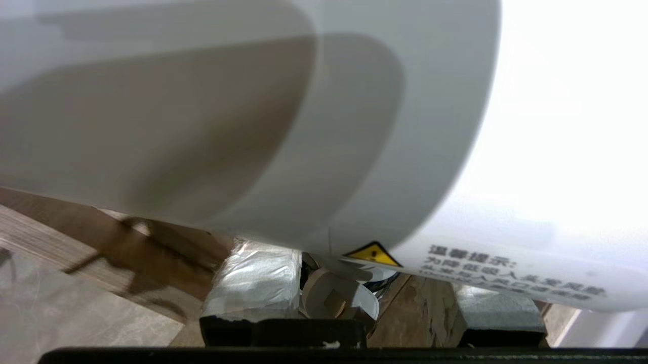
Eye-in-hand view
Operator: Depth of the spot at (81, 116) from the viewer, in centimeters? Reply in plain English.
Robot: Seen from the camera, the spot at (81, 116) lies at a depth of 5.4 cm.
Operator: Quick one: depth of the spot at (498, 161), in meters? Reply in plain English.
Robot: In this image, the depth of the spot at (498, 161) is roughly 0.048 m.
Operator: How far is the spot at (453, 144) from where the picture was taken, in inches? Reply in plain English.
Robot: Looking through the camera, the spot at (453, 144) is about 2.0 in away.
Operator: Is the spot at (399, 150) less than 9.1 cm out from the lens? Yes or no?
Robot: Yes.
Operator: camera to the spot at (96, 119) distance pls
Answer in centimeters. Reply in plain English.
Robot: The estimated depth of the spot at (96, 119) from the camera is 5.4 cm.
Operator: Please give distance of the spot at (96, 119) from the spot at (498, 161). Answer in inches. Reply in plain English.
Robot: The segment joining the spot at (96, 119) and the spot at (498, 161) has a length of 2.5 in.
